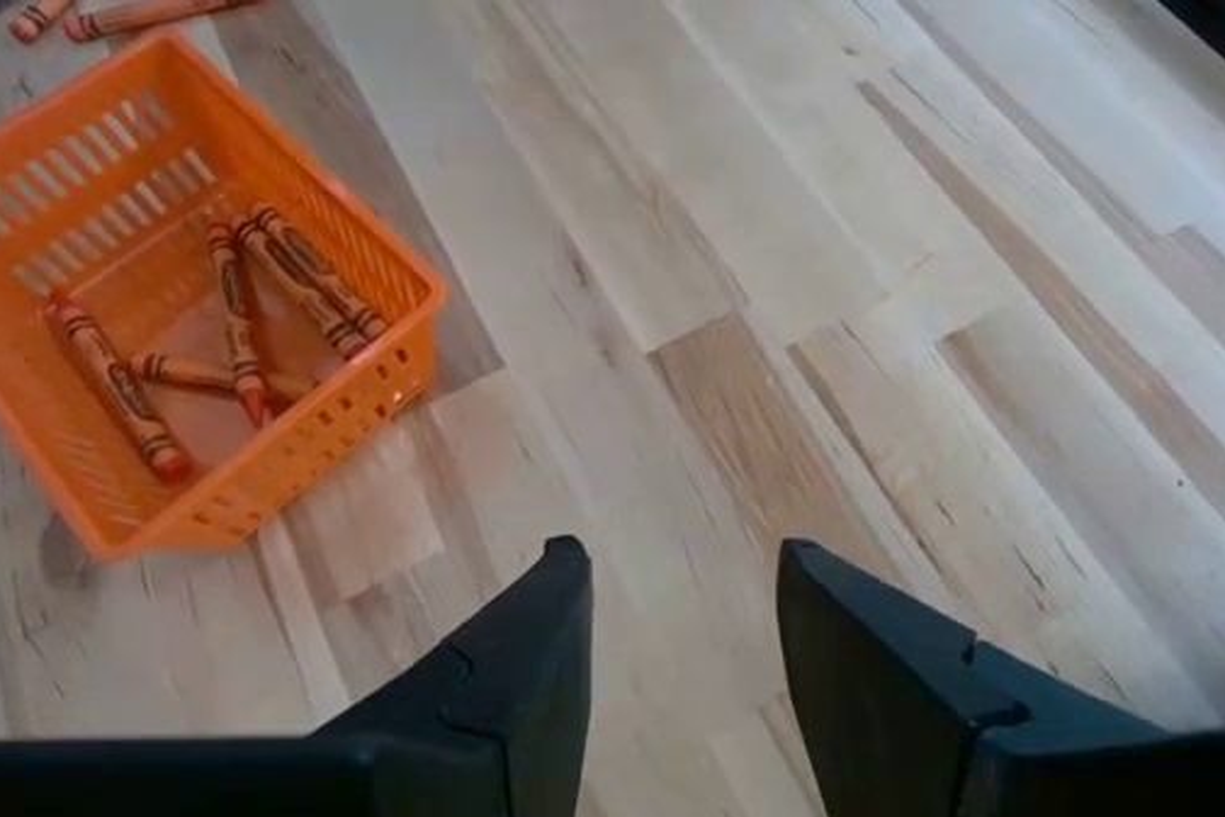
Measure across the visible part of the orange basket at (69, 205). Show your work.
Real size ≈ 15.0 cm
Edges: (40, 105), (312, 481)
Size in pixels = √((312 − 40)² + (481 − 105)²) = 464 px
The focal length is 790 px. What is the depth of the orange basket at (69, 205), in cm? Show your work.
Depth = focal length × real size / size in pixels = 790 × 15.0 / 464 = 25.5 cm
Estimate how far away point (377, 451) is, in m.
0.264
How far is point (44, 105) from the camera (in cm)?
24.9
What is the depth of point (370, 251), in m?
0.241
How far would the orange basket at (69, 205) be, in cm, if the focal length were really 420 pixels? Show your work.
Depth = focal length × real size / size in pixels = 420 × 15.0 / 464 = 13.6 cm
